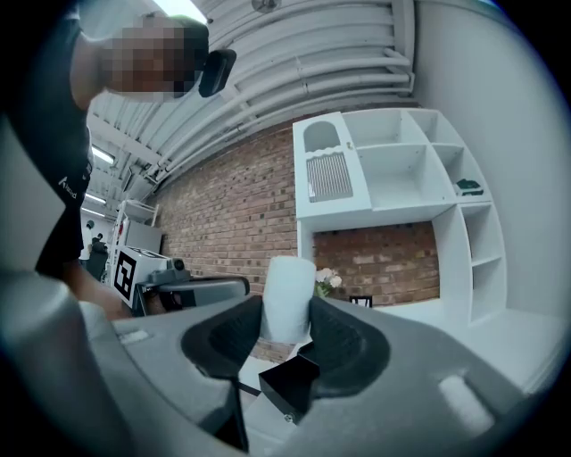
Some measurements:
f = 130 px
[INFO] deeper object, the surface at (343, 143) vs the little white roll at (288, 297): the surface at (343, 143)
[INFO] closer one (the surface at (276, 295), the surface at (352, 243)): the surface at (276, 295)
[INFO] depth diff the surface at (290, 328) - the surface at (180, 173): -75 inches
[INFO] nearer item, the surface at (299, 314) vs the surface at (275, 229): the surface at (299, 314)
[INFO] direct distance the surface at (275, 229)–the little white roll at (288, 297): 35 inches
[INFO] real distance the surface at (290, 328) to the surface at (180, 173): 116 inches
